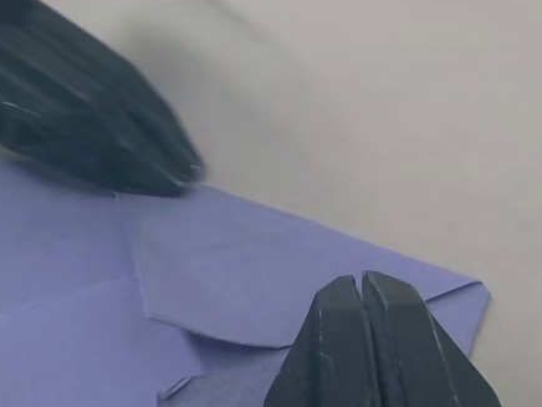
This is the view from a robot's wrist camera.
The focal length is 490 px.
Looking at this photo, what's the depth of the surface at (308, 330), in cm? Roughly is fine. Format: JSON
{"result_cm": 7}

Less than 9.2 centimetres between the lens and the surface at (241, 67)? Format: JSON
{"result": false}

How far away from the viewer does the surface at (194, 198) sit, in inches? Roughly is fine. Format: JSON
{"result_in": 5}

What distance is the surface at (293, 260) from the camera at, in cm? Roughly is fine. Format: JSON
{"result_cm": 11}

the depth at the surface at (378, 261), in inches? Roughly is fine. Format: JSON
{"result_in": 5}

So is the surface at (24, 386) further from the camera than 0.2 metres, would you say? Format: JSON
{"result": false}

